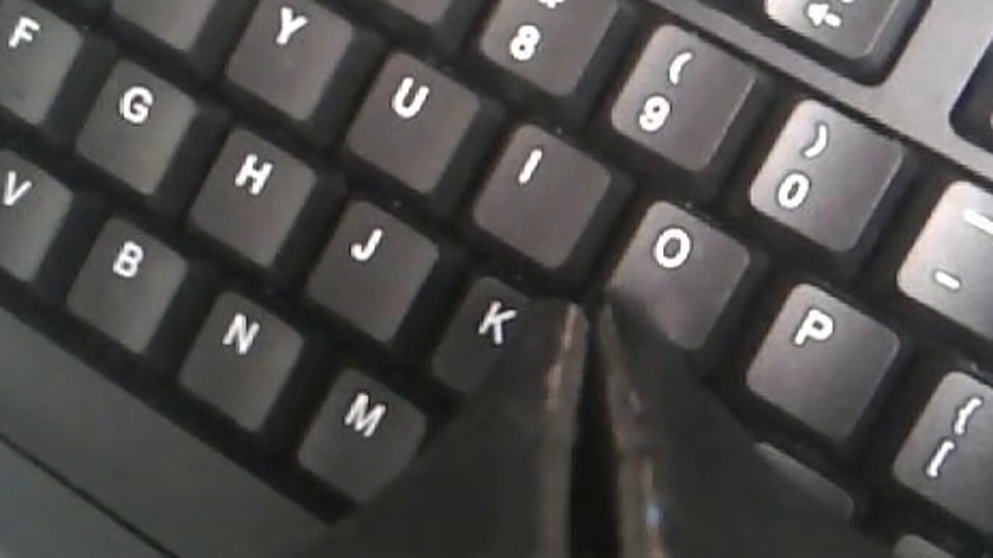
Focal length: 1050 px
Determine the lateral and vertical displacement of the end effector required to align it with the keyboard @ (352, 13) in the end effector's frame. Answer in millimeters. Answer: Left: 31 mm and up: 40 mm.
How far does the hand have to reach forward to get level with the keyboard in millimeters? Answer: About 35 mm.
